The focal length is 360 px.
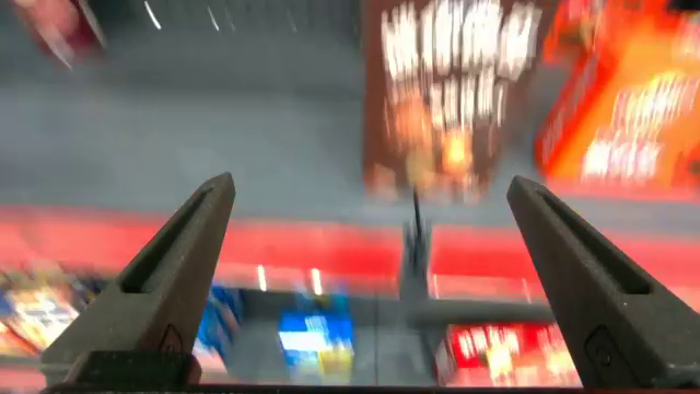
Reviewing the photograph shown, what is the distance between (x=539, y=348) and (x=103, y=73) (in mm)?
543

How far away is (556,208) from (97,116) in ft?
1.221

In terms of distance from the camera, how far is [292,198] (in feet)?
0.847

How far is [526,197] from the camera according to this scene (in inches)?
4.34

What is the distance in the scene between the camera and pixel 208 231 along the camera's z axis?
9.8 cm

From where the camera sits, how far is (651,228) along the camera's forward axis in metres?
0.224

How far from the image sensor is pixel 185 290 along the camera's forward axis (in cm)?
8.4

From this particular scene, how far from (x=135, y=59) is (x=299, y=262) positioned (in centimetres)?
30.9

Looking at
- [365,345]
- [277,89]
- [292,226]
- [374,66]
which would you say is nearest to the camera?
[374,66]

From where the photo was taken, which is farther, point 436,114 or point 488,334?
point 488,334

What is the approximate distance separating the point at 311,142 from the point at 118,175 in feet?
0.507

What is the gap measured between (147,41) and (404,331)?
1.559ft

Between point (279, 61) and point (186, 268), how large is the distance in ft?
1.094

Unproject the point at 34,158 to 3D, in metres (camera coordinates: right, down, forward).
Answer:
(-0.260, -0.032, 0.293)

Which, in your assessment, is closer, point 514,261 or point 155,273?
point 155,273

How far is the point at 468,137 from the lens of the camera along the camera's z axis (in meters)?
0.213

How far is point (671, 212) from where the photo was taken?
0.230 meters

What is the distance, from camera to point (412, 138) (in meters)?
0.216

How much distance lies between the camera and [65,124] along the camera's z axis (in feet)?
1.041

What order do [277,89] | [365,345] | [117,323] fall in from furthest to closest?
[365,345] → [277,89] → [117,323]

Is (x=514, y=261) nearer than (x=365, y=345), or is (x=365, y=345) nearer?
(x=514, y=261)

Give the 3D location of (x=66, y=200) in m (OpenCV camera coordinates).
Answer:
(-0.215, 0.003, 0.270)

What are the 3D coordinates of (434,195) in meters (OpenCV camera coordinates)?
(0.060, -0.001, 0.251)
